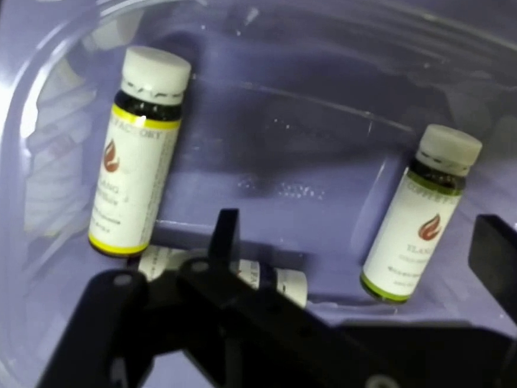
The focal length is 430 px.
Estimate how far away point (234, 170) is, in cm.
18.3
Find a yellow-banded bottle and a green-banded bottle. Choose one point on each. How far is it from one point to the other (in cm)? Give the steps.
Yellow-banded bottle: at (136, 169), depth ≈ 15.8 cm
Green-banded bottle: at (416, 222), depth ≈ 17.6 cm
Gap across the image ≈ 11.0 cm
Depth gap = 17.6 − 15.8 = 1.8 cm
Straight-line distance = √(gap across the image² + depth gap²) = √(11.0² + 1.8²) = 11.1 cm
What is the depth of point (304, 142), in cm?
18.1
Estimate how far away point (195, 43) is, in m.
0.160
